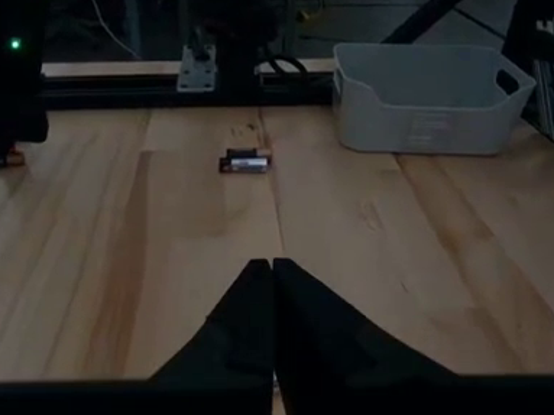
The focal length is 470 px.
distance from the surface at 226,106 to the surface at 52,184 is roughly 255 mm
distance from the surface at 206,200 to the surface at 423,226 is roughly 197 mm
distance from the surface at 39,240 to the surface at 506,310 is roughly 368 mm
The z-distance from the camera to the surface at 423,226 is 426 mm.
